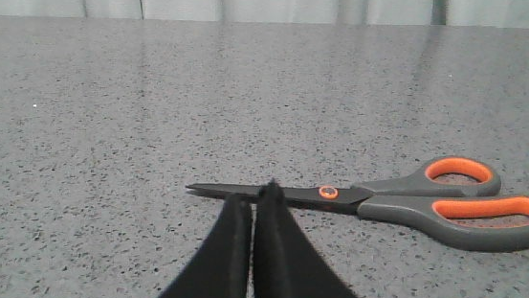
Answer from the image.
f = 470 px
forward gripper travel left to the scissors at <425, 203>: 0.123 meters
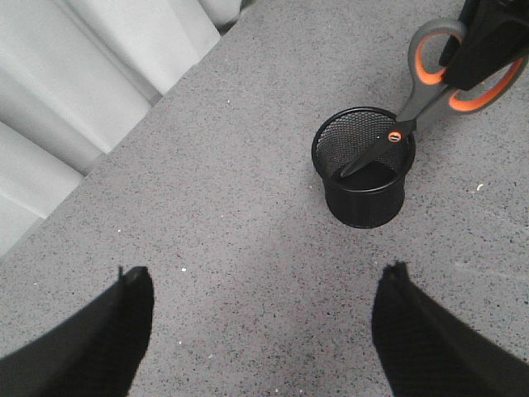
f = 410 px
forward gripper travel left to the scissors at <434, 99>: 0.216 meters
